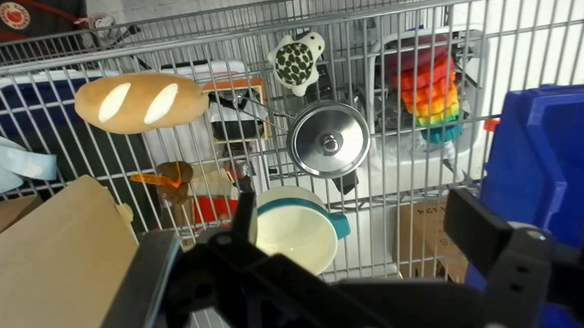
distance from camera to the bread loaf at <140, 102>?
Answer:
about 35.7 cm
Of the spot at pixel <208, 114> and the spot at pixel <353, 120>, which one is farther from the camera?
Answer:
the spot at pixel <208, 114>
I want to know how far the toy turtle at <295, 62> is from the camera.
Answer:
about 37.5 cm
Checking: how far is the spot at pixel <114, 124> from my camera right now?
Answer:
about 36.7 cm
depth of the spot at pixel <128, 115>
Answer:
about 36.0 cm
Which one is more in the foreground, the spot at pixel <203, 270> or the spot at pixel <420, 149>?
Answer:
the spot at pixel <203, 270>
